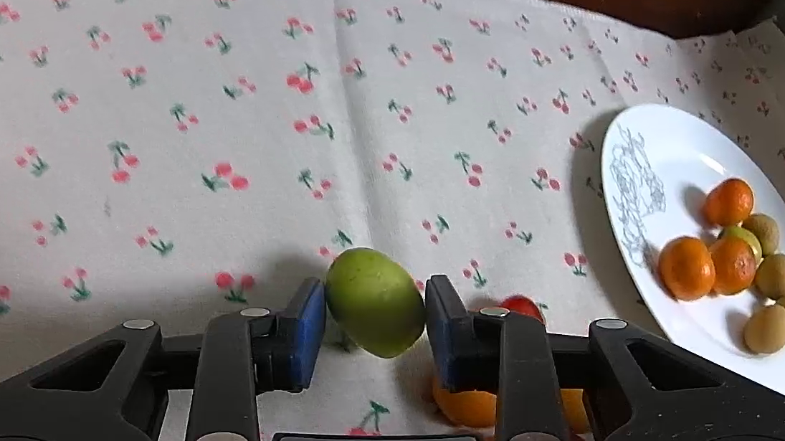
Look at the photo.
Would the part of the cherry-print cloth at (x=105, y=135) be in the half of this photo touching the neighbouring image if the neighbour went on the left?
yes
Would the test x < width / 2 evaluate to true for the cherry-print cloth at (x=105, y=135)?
yes
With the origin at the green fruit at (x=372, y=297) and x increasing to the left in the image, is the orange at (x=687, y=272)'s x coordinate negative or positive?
negative
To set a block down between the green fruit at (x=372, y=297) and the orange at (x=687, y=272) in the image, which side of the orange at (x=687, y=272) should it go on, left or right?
left
